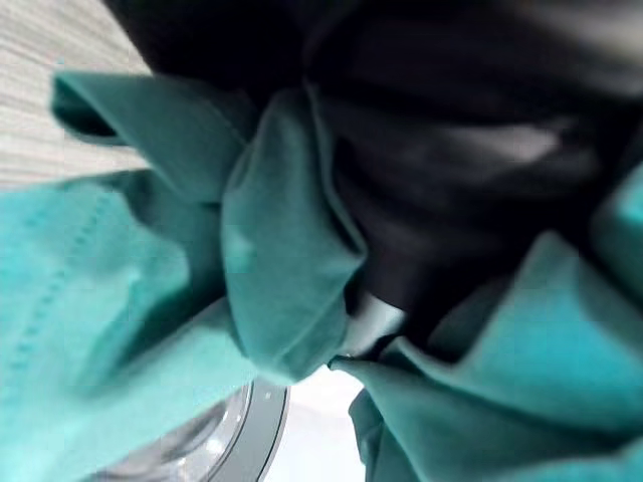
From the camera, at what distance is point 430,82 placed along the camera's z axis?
4.5 cm

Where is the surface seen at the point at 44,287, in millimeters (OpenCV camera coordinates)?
(-61, 8, 65)

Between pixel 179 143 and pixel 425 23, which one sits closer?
pixel 425 23

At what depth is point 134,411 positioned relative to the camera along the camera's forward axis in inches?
2.91

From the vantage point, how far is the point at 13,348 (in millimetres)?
61

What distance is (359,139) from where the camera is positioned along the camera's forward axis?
54 millimetres

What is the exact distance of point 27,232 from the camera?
0.07m

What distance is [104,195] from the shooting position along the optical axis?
0.07 meters

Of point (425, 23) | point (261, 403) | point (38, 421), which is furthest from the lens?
point (261, 403)

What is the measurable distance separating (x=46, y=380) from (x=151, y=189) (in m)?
0.05

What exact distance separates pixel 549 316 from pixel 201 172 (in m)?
0.07

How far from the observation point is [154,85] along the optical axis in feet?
0.23

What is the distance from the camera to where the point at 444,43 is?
0.04m

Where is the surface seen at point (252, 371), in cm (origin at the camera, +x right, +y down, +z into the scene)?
(-2.2, 3.4, 8.6)

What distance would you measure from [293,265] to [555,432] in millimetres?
57

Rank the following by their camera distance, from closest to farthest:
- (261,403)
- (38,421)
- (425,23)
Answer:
(425,23)
(38,421)
(261,403)

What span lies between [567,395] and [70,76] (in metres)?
0.11

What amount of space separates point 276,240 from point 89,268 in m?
0.04

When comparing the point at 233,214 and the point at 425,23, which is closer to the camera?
the point at 425,23

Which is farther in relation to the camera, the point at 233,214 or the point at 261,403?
the point at 261,403

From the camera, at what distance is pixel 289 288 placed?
6.8cm

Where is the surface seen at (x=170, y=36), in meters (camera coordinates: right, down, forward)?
(-0.038, -0.052, 0.073)

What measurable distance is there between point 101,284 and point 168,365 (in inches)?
0.93
